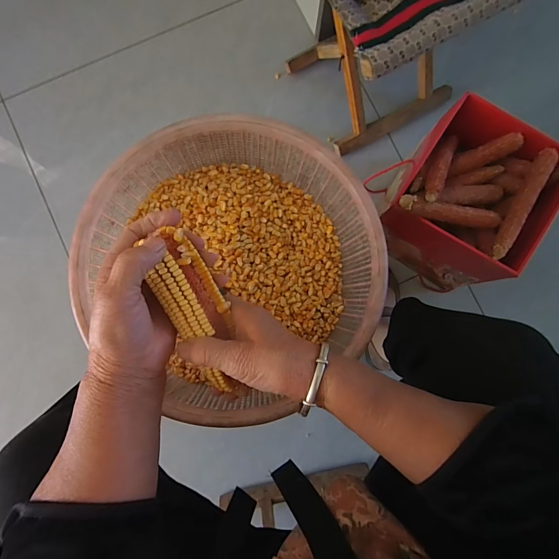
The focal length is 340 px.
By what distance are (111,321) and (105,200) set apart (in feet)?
0.724

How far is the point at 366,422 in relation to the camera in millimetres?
253

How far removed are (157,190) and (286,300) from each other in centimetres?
23.2

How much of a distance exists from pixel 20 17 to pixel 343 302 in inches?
41.08

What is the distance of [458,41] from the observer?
2.686ft

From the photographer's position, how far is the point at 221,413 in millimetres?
376

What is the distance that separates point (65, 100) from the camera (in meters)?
0.805

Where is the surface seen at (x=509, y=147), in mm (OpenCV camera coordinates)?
(379, -216, 561)

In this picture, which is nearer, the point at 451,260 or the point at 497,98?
the point at 451,260

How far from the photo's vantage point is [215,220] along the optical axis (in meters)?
0.458

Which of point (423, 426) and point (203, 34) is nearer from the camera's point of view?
point (423, 426)

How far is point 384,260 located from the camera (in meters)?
0.397

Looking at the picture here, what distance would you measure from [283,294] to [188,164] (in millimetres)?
222

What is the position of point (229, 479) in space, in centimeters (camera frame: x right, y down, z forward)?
(-10.5, 42.2, 70.1)

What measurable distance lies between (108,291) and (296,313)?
25.8 centimetres

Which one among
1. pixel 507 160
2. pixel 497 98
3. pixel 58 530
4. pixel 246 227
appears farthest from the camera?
pixel 497 98

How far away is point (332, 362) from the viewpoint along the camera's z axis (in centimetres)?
25.9

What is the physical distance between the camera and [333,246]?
1.593 feet

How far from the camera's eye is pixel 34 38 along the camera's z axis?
32.45 inches

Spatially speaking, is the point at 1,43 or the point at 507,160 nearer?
the point at 507,160

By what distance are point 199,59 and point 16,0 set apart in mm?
470

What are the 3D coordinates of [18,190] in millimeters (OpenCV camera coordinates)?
(-607, -206, 787)

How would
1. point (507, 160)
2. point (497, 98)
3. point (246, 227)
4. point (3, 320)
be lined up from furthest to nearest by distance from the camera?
point (497, 98)
point (3, 320)
point (507, 160)
point (246, 227)
